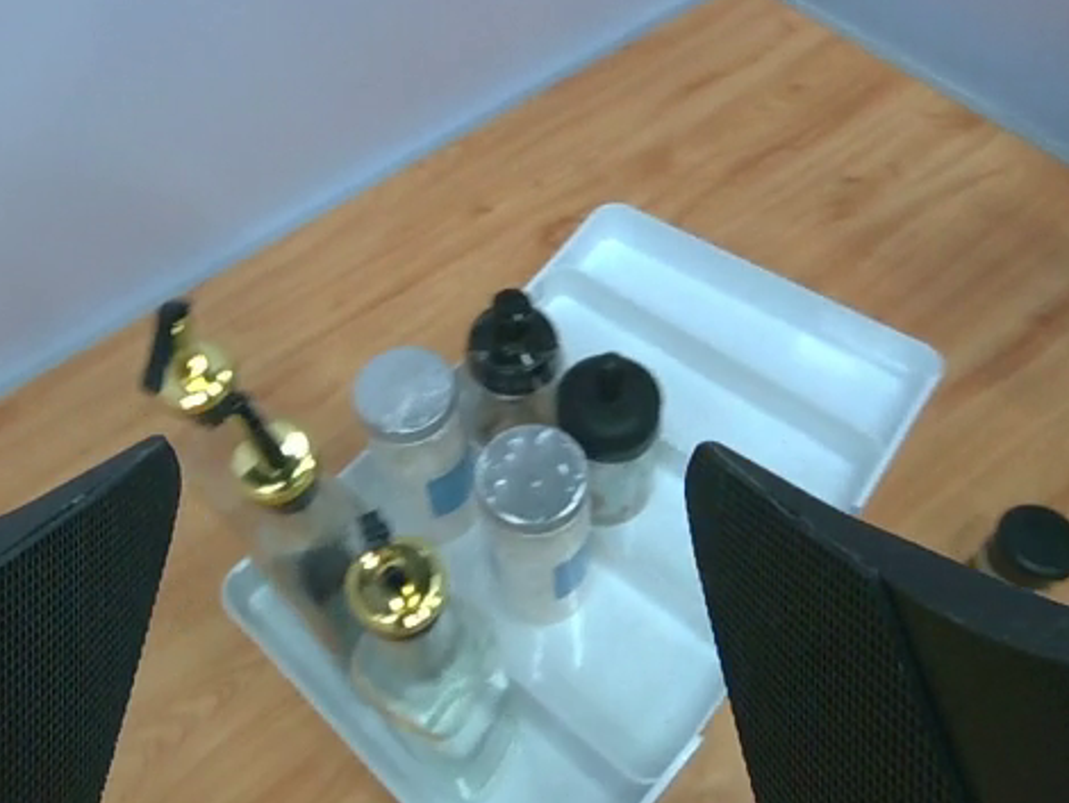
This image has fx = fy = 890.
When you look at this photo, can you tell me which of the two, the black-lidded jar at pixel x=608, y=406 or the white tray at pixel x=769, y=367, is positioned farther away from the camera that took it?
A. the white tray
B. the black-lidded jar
A
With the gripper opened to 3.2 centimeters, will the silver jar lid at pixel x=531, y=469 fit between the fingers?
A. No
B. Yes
A
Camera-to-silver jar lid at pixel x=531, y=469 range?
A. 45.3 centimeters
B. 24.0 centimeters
A
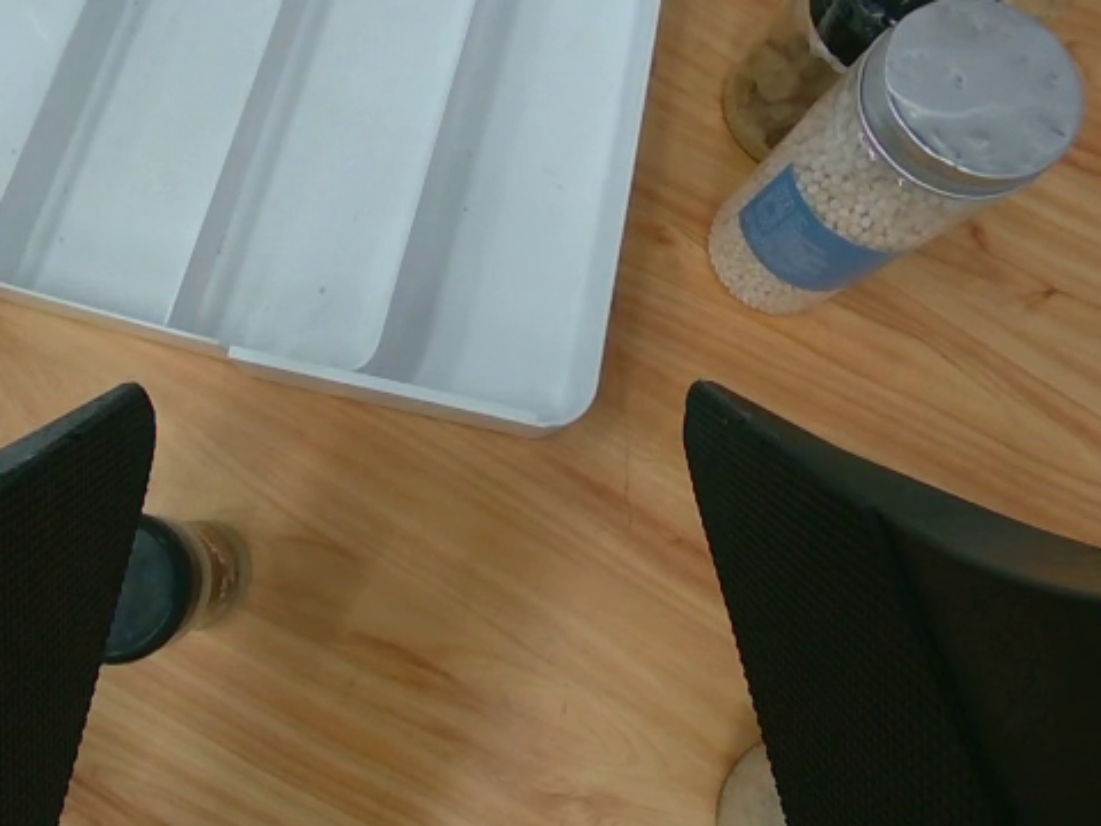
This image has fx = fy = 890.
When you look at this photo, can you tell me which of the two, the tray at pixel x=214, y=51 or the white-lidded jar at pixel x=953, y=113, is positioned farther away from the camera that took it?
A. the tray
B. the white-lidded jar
A
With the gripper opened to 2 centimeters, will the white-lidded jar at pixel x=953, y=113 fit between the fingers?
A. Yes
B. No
B
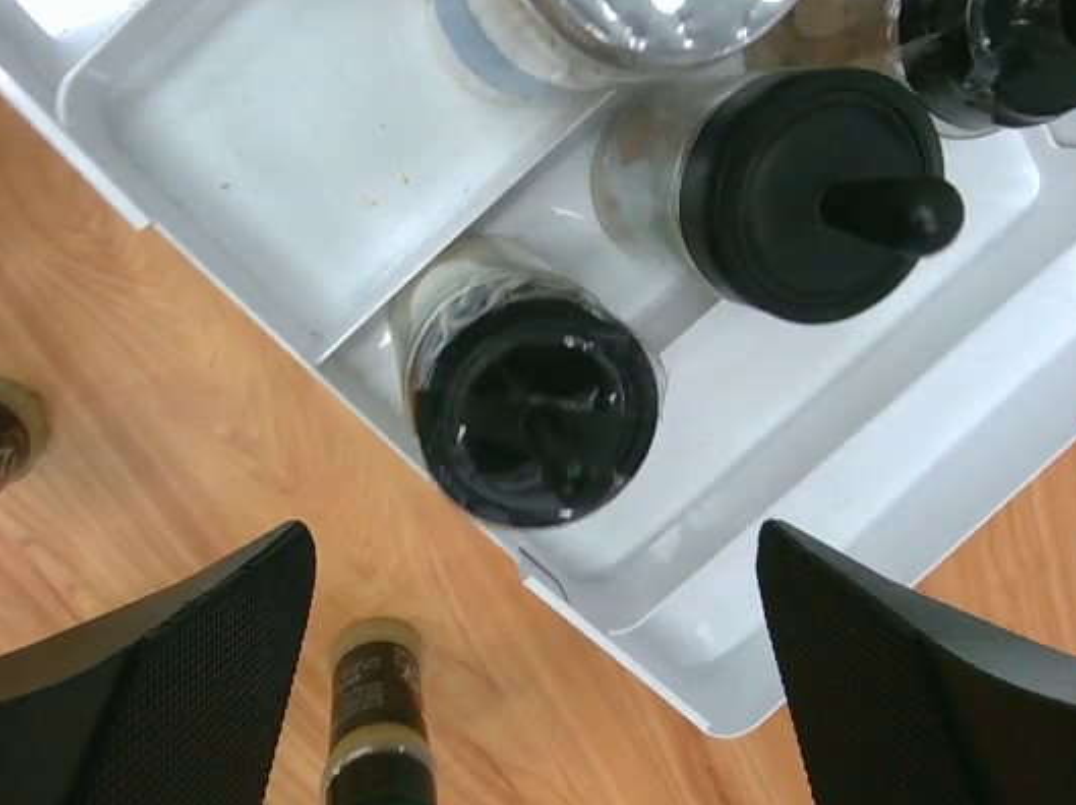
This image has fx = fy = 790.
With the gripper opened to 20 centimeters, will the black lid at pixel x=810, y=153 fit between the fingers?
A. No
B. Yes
B
